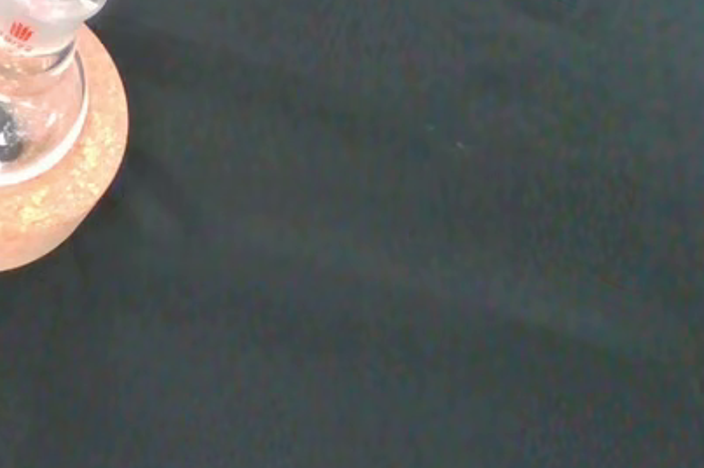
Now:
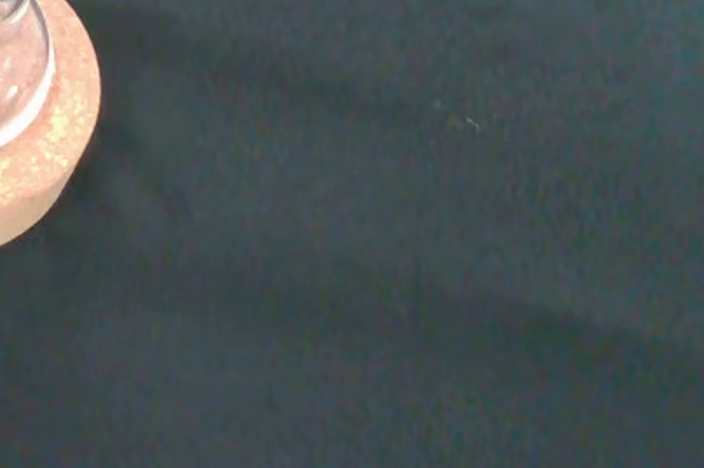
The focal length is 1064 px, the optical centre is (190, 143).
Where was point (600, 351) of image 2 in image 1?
[572, 362]
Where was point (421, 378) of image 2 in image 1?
[411, 386]
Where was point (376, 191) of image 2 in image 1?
[373, 211]
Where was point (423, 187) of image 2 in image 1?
[416, 207]
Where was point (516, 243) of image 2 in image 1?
[499, 261]
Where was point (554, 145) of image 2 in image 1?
[537, 168]
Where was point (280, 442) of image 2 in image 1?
[283, 444]
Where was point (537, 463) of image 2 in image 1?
[512, 465]
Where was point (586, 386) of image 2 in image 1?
[559, 394]
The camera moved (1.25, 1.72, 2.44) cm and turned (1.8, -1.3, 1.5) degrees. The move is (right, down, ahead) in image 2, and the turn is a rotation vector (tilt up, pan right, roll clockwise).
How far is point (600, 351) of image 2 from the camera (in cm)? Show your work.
Same point in image 1: (572, 362)
Lens distortion: small
Without the rotation = (572, 362) rotated by (-1.8, 1.3, -1.5) degrees = (608, 389)
Parallax in y = 389 - 351 = 38 px
Pixels from centre = 389 - 143 = 246 px
Depth = (focal length · move down - pixels from centre · move ahead) / parallax = (1064 · 1.72 - 246 · 2.44) / 38 = (1830.08 - 600.24) / 38 = 1229.84 / 38 = 32.4 cm
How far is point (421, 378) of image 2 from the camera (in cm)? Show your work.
Same point in image 1: (411, 386)
Lens distortion: small
Without the rotation = (411, 386) rotated by (-1.8, 1.3, -1.5) degrees = (445, 416)
Parallax in y = 416 - 378 = 38 px
Pixels from centre = 416 - 143 = 273 px
Depth = (focal length · move down - pixels from centre · move ahead) / parallax = (1064 · 1.72 - 273 · 2.44) / 38 = (1830.08 - 666.12) / 38 = 1163.96 / 38 = 30.6 cm
